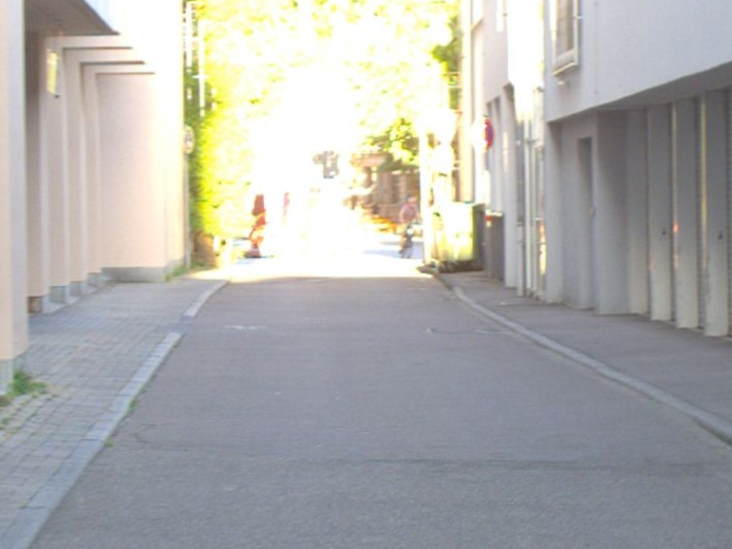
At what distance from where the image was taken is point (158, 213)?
6547 centimetres

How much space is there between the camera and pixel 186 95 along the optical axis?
65.4 metres

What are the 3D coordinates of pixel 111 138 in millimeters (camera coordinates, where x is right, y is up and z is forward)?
(-3945, 2086, 55957)

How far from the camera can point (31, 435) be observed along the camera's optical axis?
22.3 m

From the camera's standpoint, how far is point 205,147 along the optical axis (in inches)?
2783

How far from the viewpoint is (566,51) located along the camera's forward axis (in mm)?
53849

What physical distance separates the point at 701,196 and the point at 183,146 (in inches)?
900

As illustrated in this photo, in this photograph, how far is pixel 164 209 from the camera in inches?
2577

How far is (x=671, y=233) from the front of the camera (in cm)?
4650

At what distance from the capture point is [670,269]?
46.5 metres

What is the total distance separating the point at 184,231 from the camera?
65457 millimetres

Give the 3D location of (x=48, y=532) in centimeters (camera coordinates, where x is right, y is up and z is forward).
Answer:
(-145, -117, 1650)

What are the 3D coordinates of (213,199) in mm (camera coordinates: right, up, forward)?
(-3171, 1552, 75155)
